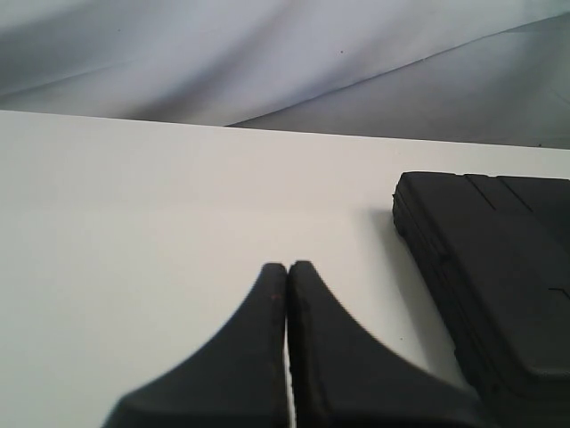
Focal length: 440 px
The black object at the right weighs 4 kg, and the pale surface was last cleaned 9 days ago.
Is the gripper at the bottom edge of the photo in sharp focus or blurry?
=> Blurry
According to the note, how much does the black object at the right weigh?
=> 4 kg
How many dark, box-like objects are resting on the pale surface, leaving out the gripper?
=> There is one.
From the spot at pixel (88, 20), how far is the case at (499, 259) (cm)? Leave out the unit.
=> 83.0
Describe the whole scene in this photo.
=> A mostly empty, pale flat surface fills much of the view, with a black, box-like object with grooves on its top at the right edge. Dark gripper fingers point in from the bottom, and the background behind the surface is grey and white.
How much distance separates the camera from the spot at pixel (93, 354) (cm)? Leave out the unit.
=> 32.0
